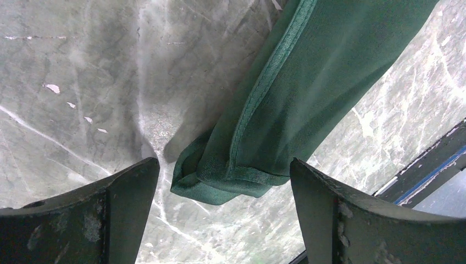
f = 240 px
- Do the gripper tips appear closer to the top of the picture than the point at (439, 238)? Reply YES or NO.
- YES
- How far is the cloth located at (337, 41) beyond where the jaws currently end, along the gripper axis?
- 3.4 centimetres
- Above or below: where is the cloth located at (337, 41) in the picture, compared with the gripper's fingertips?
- above
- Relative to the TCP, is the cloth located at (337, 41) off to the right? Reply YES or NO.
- YES
